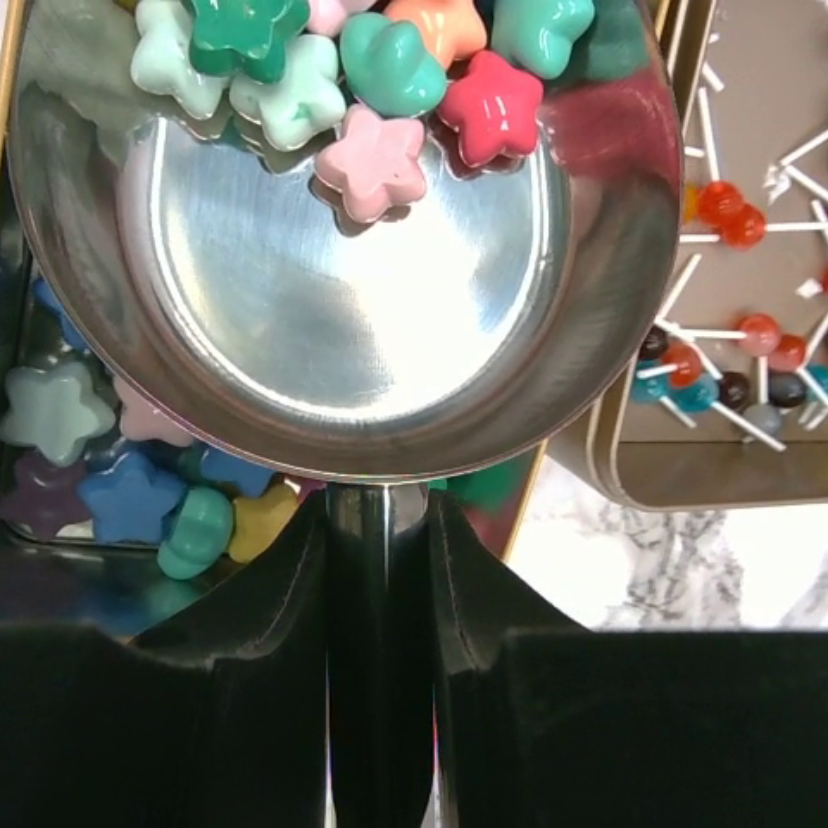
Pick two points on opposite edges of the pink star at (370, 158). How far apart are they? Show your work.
Real size: about 2.3 cm
Opposite edges: (370, 111), (370, 221)
Size in pixels = 221 - 111 = 110 px
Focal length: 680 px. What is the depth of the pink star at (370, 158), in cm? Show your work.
Depth = focal length * real size / size in pixels = 680 * 2.3 / 110 = 14.2 cm
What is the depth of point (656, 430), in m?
0.246
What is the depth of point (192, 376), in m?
0.133
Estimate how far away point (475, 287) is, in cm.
15.2
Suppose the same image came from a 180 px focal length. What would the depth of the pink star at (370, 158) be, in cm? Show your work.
Depth = focal length * real size / size in pixels = 180 * 2.3 / 110 = 3.8 cm
